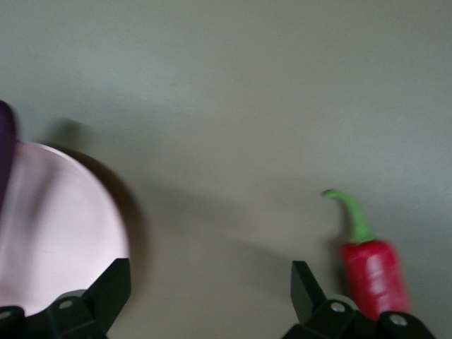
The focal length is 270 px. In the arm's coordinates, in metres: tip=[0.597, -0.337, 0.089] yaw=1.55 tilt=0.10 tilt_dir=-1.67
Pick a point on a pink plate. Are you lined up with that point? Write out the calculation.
Pink plate: at (63, 234)
Going straight down, the gripper lands at: (227, 230)
Gap right in the image ≈ -0.164 m
Gap up in the image ≈ -0.005 m
Image right, in the arm's axes = (cos(yaw), sin(yaw)) = (cos(1.55), sin(1.55)) = (0.021, 1.000)
Image up, in the arm's axes = (-sin(yaw), cos(yaw)) = (-1.000, 0.021)
Move = gap right * image right + gap up * image up = -0.164 * (0.021, 1.000) + (-0.005) * (-1.000, 0.021) = (0.002, -0.164) m
New position = tip + move = (0.597, -0.337) + (0.002, -0.164) = (0.599, -0.501) m
Length of the move = sqrt(0.002^2 + (-0.164)^2) = 0.164 m
Lined up (within 0.02 m)? 0.164 >= 0.02, so no
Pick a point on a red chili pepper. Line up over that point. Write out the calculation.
Red chili pepper: at (376, 285)
Going straight down, the gripper lands at: (227, 230)
Gap right in the image ≈ 0.120 m
Gap up in the image ≈ -0.032 m
Image right, in the arm's axes = (cos(yaw), sin(yaw)) = (cos(1.55), sin(1.55)) = (0.021, 1.000)
Image up, in the arm's axes = (-sin(yaw), cos(yaw)) = (-1.000, 0.021)
Move = gap right * image right + gap up * image up = 0.120 * (0.021, 1.000) + (-0.032) * (-1.000, 0.021) = (0.035, 0.119) m
New position = tip + move = (0.597, -0.337) + (0.035, 0.119) = (0.632, -0.218) m
Length of the move = sqrt(0.035^2 + 0.119^2) = 0.124 m
Lined up to begin with (within 0.02 m)? 0.124 >= 0.02, so no
